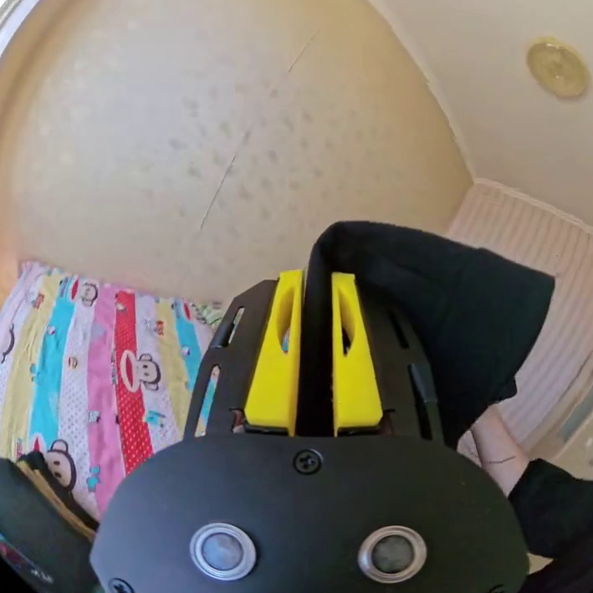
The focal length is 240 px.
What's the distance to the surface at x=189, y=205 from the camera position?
about 107.6 cm
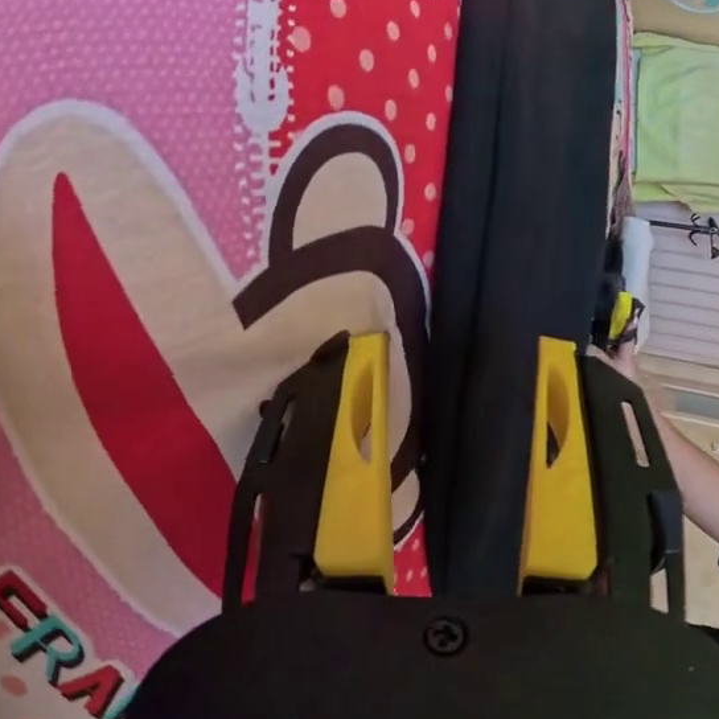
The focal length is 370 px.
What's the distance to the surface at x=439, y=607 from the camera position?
about 5.1 cm
